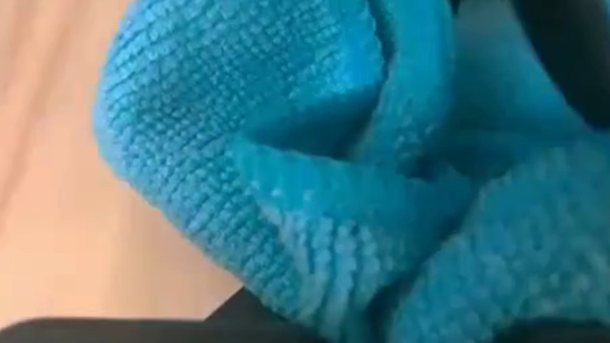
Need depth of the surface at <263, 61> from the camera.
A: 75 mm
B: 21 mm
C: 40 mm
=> A
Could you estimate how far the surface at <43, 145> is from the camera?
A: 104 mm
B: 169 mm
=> A
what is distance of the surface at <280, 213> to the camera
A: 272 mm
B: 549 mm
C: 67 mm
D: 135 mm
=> C
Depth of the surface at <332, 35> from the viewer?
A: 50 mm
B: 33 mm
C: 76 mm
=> C
